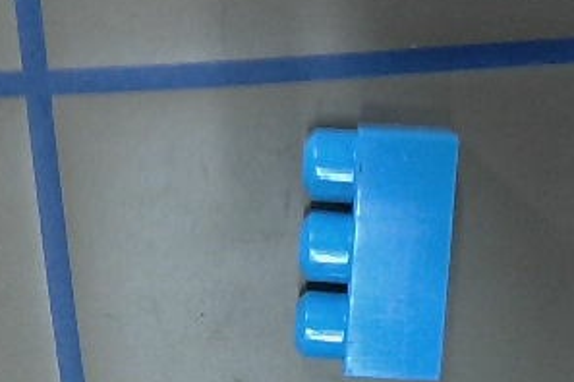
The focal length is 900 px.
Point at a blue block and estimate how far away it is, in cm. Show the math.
Pixel: (381, 242)
Opposite edges: (371, 376), (382, 127)
Size in the image = sqrt((382 - 371)^2 + (376 - 127)^2) = 249 px
Real size ≈ 9.6 cm
Distance from the camera = focal length * real size / size in the image = 900 * 9.6 / 249 = 34.7 cm
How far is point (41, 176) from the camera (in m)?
0.36
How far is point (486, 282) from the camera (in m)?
0.37
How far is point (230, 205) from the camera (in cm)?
36.4
